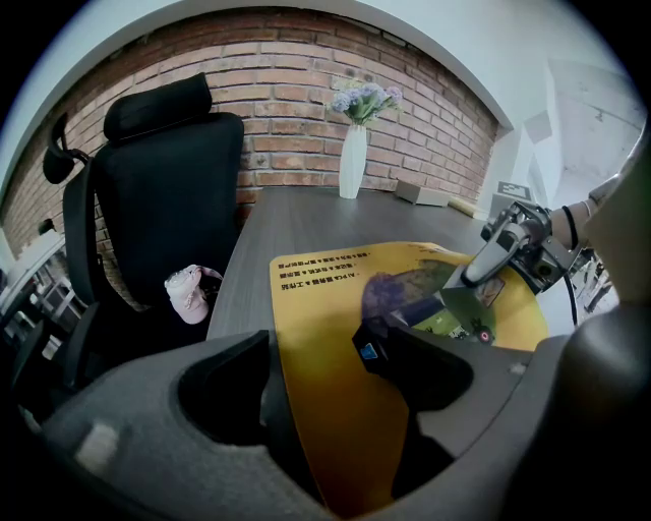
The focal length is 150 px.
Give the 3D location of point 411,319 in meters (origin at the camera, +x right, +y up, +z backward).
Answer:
(0.076, -0.056, -0.125)

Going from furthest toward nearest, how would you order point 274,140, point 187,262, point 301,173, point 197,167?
point 301,173, point 274,140, point 187,262, point 197,167

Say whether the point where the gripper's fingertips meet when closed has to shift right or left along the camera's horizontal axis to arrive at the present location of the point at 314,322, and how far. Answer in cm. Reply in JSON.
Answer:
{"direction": "left", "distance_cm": 1.9}

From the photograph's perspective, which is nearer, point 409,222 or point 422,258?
point 422,258

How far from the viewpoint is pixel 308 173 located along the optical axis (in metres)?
0.520

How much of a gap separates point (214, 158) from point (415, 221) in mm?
568

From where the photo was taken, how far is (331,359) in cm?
9.5

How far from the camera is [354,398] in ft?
0.244

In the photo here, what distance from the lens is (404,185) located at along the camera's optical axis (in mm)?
537

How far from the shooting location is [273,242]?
21.1 cm

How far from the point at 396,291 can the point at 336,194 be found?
401 mm

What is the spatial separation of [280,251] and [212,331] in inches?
4.71

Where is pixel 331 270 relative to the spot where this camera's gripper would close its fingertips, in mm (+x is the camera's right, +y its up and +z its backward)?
(-5, 39, -63)

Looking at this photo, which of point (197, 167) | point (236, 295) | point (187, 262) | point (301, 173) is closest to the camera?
point (236, 295)

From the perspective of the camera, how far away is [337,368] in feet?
0.295

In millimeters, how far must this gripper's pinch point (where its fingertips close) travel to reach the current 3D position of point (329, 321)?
13

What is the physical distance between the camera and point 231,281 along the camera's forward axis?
144 millimetres

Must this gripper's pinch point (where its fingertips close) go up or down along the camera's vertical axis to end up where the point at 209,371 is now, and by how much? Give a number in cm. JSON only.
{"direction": "up", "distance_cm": 1.7}

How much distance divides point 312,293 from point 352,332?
0.167 ft

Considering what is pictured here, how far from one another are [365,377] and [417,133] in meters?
0.842

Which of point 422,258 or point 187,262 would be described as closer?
point 422,258

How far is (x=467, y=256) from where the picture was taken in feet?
0.763

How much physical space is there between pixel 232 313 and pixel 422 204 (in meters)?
0.655

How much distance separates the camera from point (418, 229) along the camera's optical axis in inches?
12.19

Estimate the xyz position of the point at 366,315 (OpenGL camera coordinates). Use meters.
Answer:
(0.033, -0.051, -0.127)

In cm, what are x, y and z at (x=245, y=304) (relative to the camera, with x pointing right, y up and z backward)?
(-7.3, -4.2, -12.4)

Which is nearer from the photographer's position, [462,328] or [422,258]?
[462,328]
